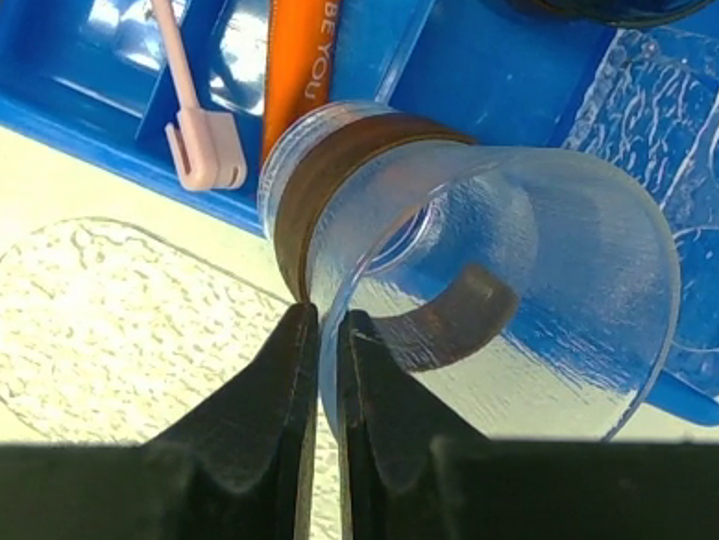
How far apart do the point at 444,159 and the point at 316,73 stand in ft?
0.57

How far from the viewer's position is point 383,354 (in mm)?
115

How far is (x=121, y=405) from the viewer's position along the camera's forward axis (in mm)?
365

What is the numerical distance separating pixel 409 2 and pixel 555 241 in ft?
0.60

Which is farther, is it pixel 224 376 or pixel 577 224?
pixel 224 376

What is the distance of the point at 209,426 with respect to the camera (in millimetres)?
85

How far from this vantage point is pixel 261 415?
8.9 cm

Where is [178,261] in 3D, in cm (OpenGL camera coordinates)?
(-8.7, 0.4, -34.7)

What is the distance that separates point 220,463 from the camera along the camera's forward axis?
0.240 feet

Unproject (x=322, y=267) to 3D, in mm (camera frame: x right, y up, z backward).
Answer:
(-8, 1, -156)

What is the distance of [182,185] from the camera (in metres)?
0.25

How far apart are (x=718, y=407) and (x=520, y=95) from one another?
156 millimetres

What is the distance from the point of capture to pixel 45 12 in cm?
31.2

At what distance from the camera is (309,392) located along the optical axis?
0.343 ft

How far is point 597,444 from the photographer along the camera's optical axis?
0.04 m

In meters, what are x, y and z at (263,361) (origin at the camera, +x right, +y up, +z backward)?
(-0.014, -0.014, -0.109)

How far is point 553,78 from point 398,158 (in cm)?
19.9

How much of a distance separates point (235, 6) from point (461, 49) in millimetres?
103

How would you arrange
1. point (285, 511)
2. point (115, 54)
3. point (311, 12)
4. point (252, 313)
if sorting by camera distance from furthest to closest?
point (252, 313)
point (115, 54)
point (311, 12)
point (285, 511)

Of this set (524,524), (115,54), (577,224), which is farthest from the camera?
(115,54)

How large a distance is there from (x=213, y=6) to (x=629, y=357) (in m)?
0.23

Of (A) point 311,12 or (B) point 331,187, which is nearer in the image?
(B) point 331,187

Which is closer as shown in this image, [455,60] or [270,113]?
[270,113]
